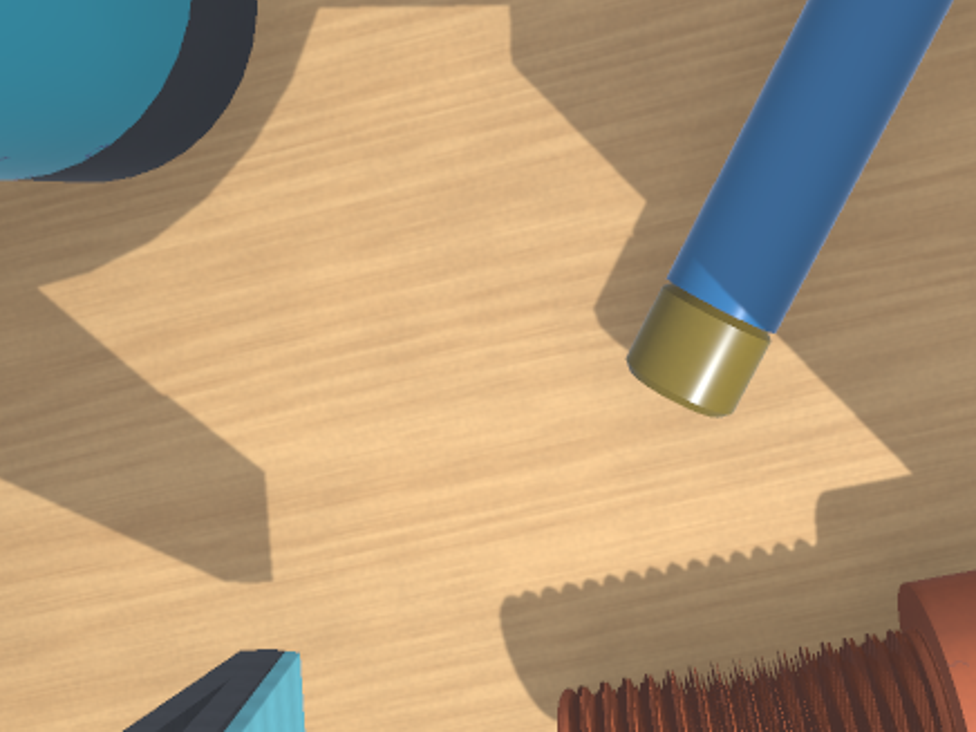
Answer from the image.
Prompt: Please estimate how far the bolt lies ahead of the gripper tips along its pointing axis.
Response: 6 millimeters

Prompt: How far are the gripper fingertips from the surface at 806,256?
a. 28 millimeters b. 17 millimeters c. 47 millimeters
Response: c

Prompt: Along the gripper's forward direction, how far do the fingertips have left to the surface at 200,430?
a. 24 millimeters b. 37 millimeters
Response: a

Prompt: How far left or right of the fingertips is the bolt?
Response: right: 19 millimeters

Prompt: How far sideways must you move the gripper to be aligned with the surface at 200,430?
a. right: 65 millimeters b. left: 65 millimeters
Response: b

